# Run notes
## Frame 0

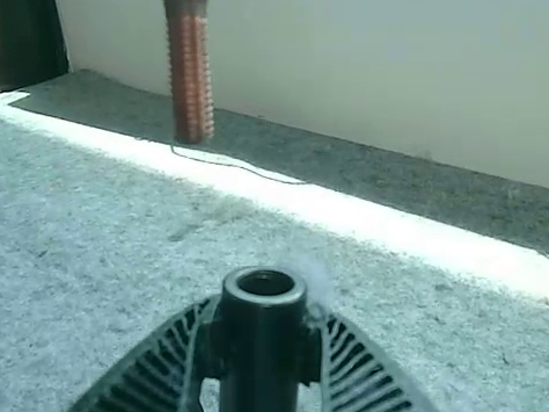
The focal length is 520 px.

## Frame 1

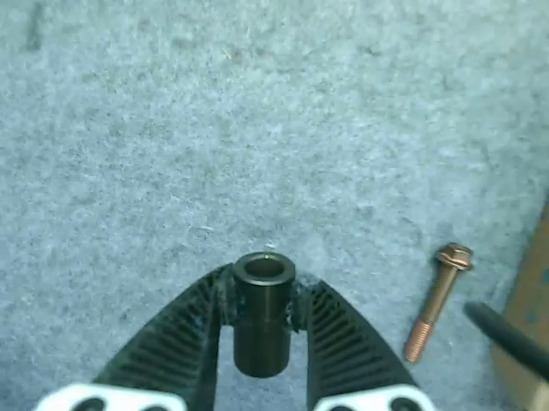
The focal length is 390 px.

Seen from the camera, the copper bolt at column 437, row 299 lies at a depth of 21.6 centimetres.
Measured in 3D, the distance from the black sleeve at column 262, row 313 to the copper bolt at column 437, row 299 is 14.5 centimetres.
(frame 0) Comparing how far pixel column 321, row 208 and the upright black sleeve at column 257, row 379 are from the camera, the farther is pixel column 321, row 208.
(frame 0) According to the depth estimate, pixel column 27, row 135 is 56.3 centimetres from the camera.
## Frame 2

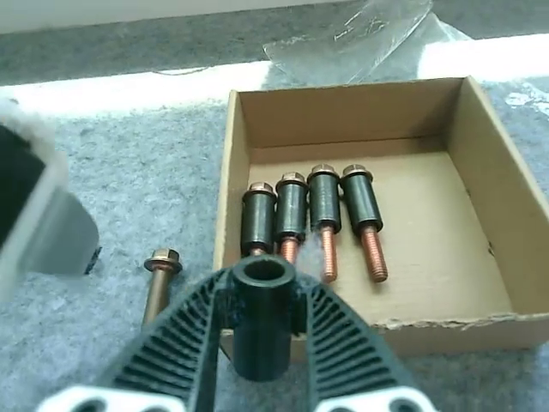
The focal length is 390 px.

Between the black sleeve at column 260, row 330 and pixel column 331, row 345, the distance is 2.9 centimetres.
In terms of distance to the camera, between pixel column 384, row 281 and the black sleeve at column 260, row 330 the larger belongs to pixel column 384, row 281.
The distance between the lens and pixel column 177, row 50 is 37.1 centimetres.
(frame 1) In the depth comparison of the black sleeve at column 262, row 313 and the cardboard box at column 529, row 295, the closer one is the black sleeve.
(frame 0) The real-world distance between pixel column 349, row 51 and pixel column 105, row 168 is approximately 25.6 centimetres.
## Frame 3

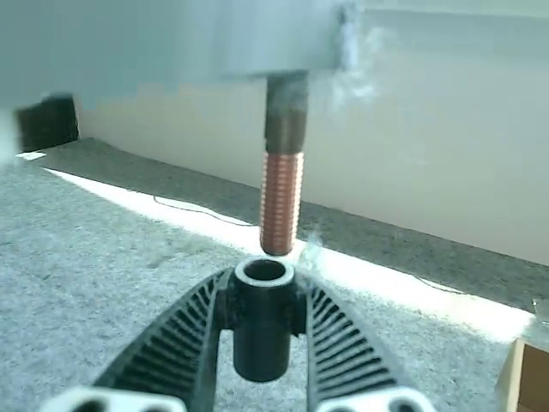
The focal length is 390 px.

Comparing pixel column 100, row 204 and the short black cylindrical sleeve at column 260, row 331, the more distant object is pixel column 100, row 204.
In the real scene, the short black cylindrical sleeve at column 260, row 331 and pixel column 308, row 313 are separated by 1.9 centimetres, point to point.
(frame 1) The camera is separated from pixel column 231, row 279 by 11.0 centimetres.
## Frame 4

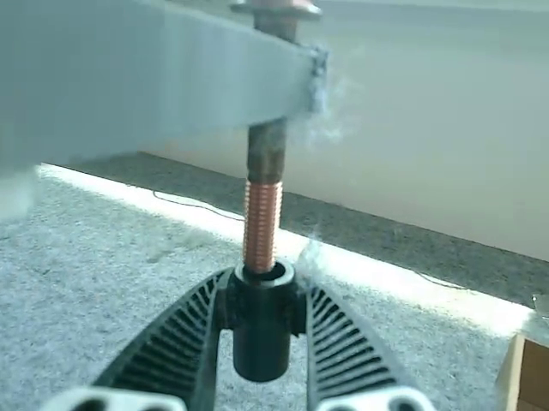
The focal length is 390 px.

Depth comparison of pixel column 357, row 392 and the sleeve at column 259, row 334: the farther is the sleeve at column 259, row 334.
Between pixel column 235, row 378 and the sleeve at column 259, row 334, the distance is 17.2 centimetres.
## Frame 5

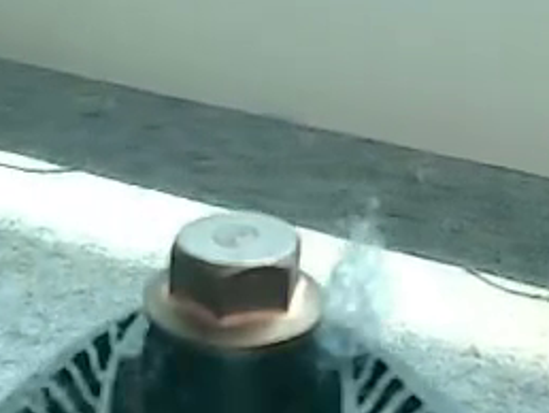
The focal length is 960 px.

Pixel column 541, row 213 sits 44.8 centimetres from the camera.
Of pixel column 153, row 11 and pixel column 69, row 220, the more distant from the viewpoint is pixel column 153, row 11.
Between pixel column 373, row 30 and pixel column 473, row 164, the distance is 8.5 centimetres.
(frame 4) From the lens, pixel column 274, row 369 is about 12.3 centimetres away.
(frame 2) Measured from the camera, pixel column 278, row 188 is 23.9 centimetres away.
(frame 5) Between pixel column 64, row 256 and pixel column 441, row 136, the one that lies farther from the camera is pixel column 441, row 136.
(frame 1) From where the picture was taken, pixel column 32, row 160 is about 23.9 centimetres away.
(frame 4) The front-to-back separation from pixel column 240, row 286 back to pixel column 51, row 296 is 21.4 centimetres.
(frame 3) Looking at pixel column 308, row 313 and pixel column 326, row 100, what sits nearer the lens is pixel column 308, row 313.
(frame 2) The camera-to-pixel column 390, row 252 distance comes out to 22.4 centimetres.
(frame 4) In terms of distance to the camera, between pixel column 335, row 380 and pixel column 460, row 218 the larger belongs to pixel column 460, row 218.
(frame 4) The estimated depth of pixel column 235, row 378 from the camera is 26.6 centimetres.
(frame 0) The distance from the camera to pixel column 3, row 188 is 46.4 centimetres.
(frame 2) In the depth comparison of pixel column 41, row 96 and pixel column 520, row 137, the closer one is pixel column 520, row 137.
